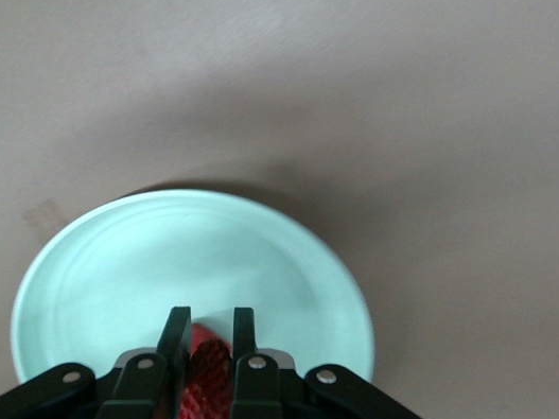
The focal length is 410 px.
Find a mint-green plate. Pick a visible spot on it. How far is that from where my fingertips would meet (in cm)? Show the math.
Where the fingertips would meet: pixel (210, 331), depth ≈ 16.4 cm
Mint-green plate: pixel (210, 251), depth ≈ 23.0 cm
Ahead = object depth - fingertip depth = 23.0 - 16.4 = 6.6 cm
Right of the fingertips ≈ -0.4 cm
Down from the fingertips ≈ -2.0 cm
Total distance = √(ahead² + right² + down²) = √(6.6² + (-0.4)² + (-2.0)²) = 6.9 cm
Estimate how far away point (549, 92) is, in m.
0.21
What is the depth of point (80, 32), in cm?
21.0
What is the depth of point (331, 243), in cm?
23.3
